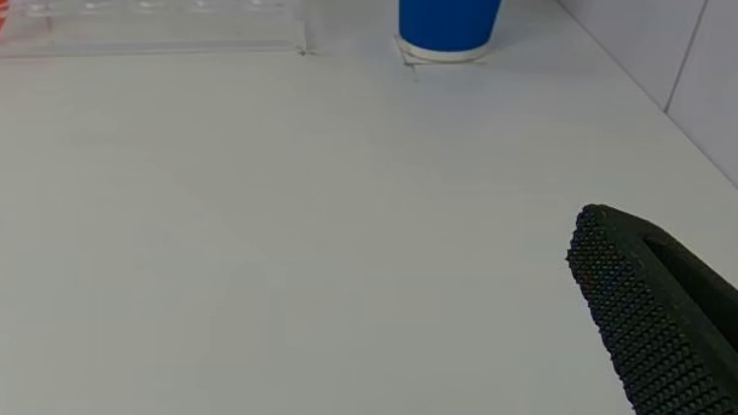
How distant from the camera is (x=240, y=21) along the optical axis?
1.754 ft

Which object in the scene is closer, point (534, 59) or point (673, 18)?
point (673, 18)

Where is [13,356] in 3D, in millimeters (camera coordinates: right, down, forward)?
(-136, 57, 280)

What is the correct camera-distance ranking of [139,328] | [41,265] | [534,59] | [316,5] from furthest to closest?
[316,5], [534,59], [41,265], [139,328]

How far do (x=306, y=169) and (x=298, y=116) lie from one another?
0.058 metres

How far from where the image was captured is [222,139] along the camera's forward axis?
42.9cm

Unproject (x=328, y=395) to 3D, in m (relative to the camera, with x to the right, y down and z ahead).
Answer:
(-0.015, 0.068, 0.283)

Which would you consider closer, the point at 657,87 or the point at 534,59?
the point at 657,87

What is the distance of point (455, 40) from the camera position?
51.8 cm

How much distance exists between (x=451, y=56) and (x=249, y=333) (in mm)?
280

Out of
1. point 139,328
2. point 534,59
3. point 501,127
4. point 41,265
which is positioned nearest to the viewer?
point 139,328

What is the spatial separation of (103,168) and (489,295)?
20.2 centimetres

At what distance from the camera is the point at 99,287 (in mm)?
319

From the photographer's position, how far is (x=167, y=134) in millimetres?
429

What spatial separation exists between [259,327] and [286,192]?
0.322ft

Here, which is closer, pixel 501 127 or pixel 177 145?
pixel 177 145

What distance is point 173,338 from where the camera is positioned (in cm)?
29.9

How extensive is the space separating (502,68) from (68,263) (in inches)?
12.25

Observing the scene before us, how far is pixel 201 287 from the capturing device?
32.6 centimetres

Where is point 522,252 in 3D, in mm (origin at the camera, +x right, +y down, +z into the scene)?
(65, 21, 367)

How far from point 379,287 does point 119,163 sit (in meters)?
0.159

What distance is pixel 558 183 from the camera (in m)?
0.419

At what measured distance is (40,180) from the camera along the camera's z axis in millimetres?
382
